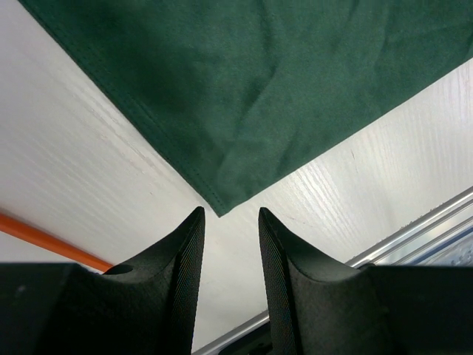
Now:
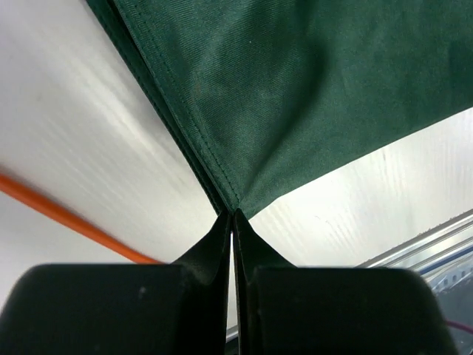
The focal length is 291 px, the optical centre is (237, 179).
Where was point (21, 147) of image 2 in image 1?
out of view
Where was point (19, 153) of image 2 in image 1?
out of view
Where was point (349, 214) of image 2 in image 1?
[327, 213]
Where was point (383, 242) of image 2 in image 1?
[366, 238]
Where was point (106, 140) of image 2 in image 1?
[69, 161]
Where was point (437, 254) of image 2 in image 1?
[424, 246]
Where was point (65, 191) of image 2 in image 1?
[35, 213]
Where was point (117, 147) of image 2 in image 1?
[82, 167]
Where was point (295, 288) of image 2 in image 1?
on the gripper
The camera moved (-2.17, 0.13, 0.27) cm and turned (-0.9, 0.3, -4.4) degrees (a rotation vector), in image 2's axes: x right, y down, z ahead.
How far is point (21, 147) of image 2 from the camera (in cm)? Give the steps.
Match in image 1: out of view, so can't triangulate
Estimated depth ≈ 14.6 cm
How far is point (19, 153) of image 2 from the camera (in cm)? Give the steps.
Match in image 1: out of view, so can't triangulate
Estimated depth ≈ 14.8 cm
